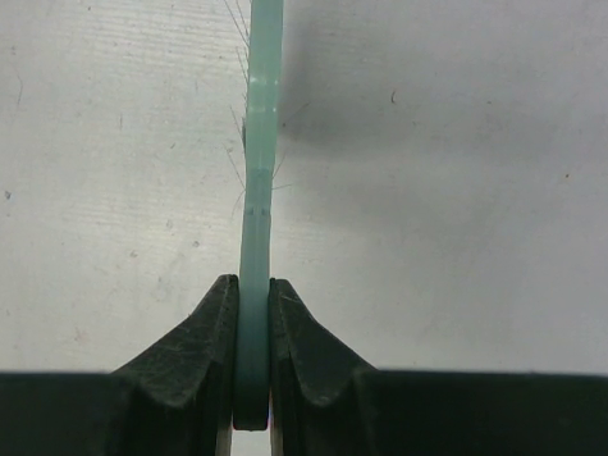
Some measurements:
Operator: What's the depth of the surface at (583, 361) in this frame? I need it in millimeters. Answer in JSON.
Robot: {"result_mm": 338}
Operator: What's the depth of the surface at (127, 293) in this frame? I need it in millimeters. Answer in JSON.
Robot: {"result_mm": 337}
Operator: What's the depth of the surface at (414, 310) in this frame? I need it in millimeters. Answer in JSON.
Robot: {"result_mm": 332}
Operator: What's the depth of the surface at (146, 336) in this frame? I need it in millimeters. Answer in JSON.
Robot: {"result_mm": 345}
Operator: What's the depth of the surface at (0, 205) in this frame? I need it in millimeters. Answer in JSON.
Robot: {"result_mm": 323}
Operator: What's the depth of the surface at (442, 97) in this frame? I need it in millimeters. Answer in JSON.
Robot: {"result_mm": 297}
